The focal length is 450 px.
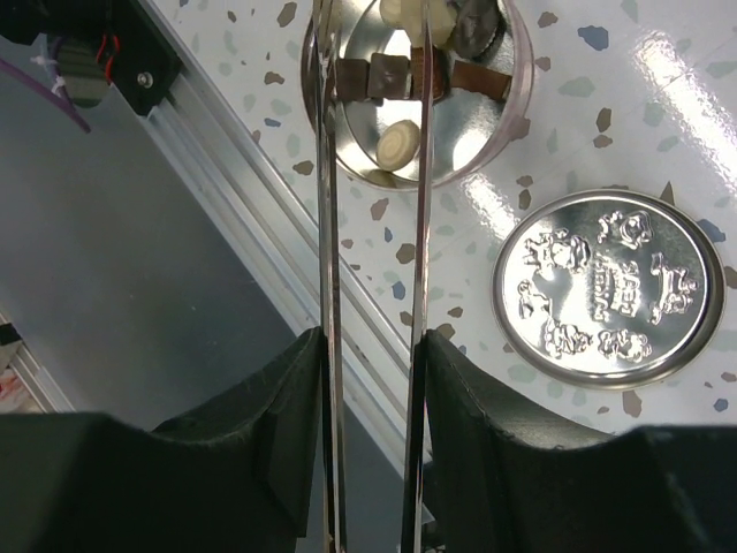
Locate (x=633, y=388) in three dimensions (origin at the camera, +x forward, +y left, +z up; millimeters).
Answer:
(305, -174, -71)

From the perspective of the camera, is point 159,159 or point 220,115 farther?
point 159,159

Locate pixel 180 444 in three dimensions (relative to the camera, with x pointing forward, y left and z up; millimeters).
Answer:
(43, 19, -15)

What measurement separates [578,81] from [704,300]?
15.6 centimetres

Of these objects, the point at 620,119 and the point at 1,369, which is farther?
the point at 1,369

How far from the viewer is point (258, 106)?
1.228ft

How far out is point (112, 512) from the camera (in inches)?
1.41

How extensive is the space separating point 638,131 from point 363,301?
231 millimetres

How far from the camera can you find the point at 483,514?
0.07m

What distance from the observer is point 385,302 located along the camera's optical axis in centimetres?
37.9

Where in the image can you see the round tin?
[516, 104]

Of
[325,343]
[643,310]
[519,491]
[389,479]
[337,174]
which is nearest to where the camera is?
[519,491]

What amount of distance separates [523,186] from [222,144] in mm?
259

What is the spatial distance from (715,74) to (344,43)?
0.754ft

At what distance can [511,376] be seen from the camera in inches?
13.80

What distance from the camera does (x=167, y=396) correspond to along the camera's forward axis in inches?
21.13

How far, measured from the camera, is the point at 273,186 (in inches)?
15.34

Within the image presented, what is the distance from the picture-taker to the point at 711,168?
0.853 feet
